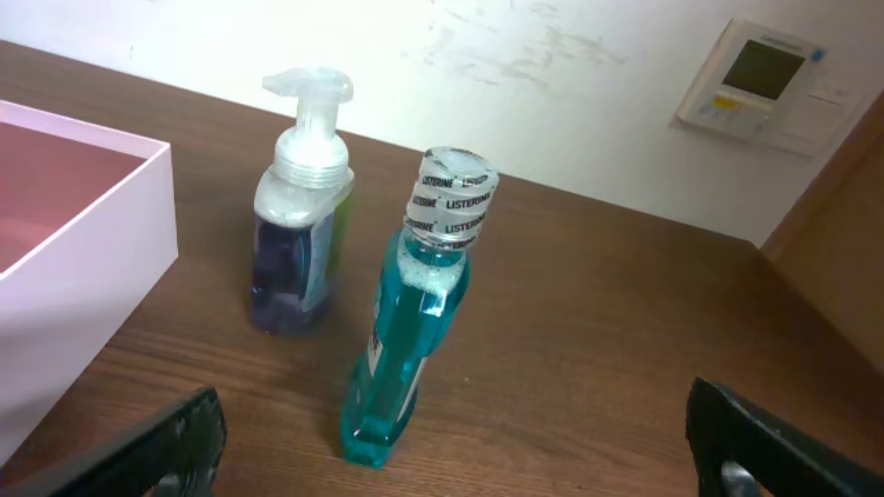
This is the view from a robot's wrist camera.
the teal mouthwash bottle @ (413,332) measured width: 3.5 cm.
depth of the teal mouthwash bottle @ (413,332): 19.0 cm.
